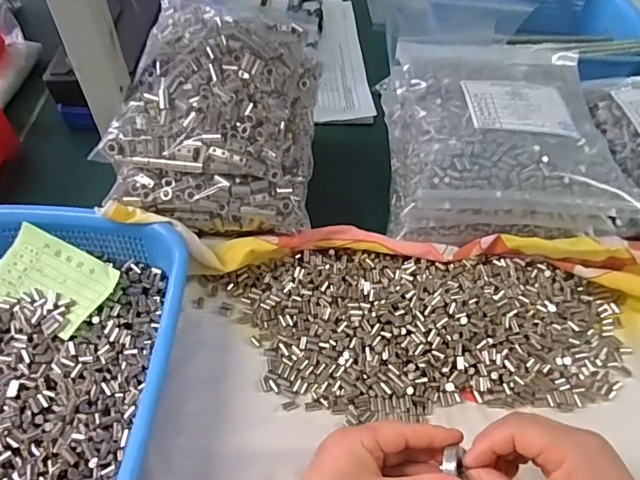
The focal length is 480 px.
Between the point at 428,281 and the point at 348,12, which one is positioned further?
the point at 348,12

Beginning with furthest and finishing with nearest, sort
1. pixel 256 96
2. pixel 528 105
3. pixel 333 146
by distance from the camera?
1. pixel 333 146
2. pixel 528 105
3. pixel 256 96

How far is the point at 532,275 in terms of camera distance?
0.45 m

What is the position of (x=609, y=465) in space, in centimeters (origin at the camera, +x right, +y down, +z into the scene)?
(15.8, 12.4, 25.5)

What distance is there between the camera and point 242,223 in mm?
412

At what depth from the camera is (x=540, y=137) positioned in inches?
16.87

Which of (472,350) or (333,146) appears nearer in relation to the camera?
(472,350)

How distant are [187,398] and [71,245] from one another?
0.16m

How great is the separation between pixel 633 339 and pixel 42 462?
0.48m

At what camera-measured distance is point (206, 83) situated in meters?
0.40

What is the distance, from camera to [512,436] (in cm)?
27.3

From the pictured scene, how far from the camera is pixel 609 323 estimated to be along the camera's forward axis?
43.2 centimetres

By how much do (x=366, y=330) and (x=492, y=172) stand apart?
6.67 inches

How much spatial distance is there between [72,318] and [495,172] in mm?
361

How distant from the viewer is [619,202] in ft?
1.37

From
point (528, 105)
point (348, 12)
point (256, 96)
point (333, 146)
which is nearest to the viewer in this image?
point (256, 96)

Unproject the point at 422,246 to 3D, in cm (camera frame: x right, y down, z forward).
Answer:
(9.3, 0.7, 43.2)

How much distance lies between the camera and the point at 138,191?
1.250ft

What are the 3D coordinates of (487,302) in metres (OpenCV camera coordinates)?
(0.146, 0.056, 0.415)

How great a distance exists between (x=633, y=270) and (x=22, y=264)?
543mm

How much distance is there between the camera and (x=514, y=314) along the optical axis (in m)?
0.42

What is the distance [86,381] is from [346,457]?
19.2 centimetres

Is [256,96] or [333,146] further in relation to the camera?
[333,146]
